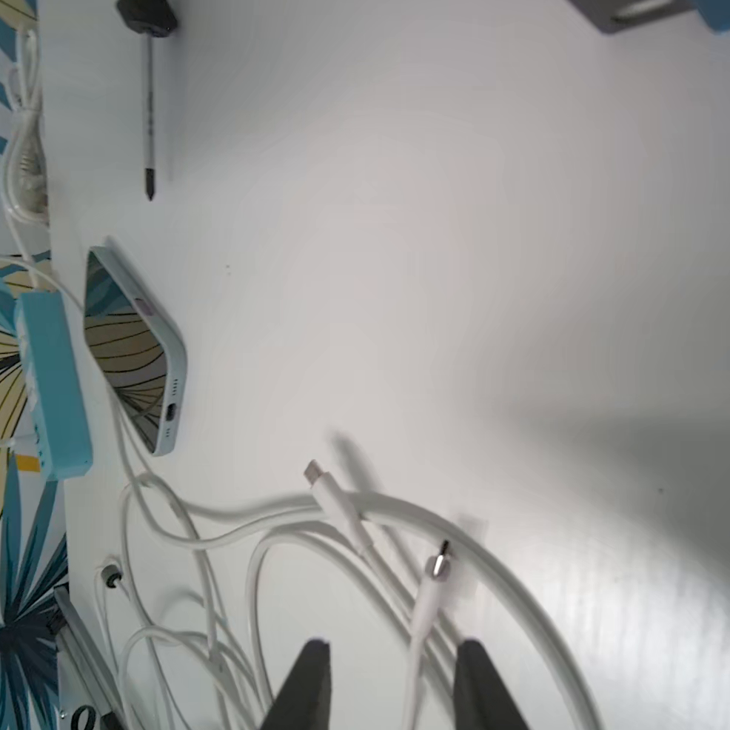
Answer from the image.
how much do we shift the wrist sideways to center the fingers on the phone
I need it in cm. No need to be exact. left by 16 cm
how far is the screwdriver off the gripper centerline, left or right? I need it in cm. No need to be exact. left by 12 cm
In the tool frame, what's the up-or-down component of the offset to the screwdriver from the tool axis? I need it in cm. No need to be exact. up by 13 cm
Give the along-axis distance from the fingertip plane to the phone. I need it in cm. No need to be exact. 22 cm
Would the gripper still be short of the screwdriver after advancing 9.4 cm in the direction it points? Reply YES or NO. YES
